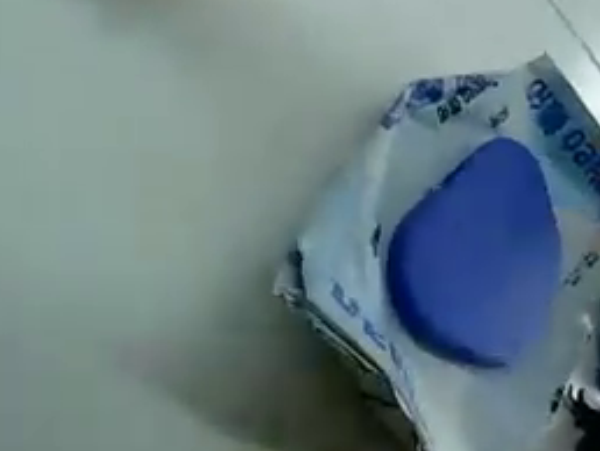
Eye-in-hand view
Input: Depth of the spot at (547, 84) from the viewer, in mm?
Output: 204 millimetres.
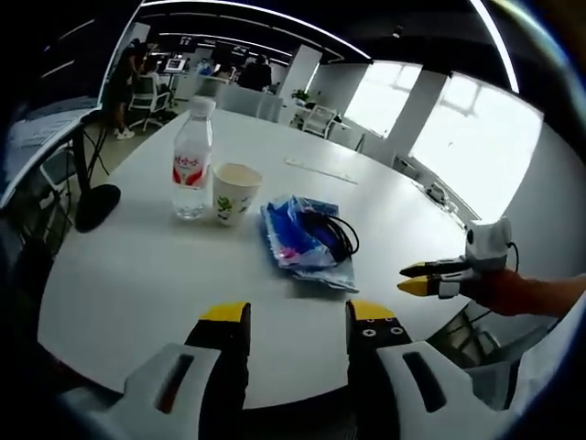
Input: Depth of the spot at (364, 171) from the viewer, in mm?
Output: 929 millimetres.
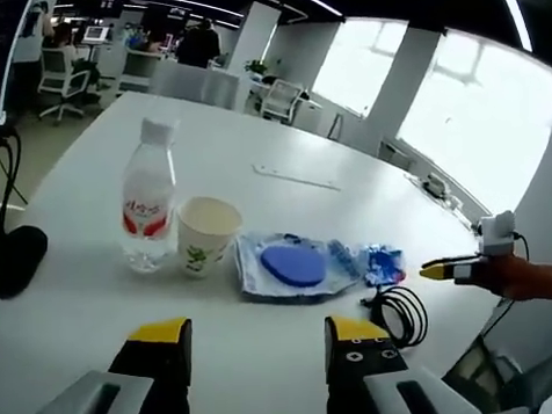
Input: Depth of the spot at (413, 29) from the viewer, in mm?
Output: 2409 millimetres.
